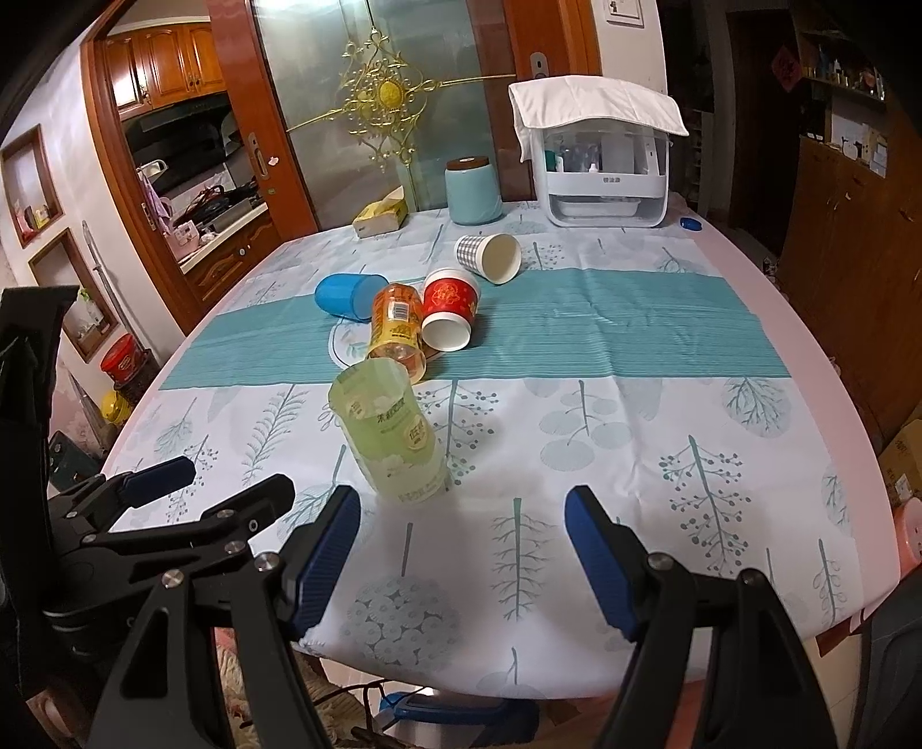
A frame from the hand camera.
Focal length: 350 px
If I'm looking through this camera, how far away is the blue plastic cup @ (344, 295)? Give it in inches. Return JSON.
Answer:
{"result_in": 17.2}
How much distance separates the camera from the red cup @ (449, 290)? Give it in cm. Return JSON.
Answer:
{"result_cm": 37.7}
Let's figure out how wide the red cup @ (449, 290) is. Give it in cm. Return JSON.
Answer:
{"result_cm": 5.7}
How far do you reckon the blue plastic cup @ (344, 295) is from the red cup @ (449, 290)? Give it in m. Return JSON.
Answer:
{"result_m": 0.156}
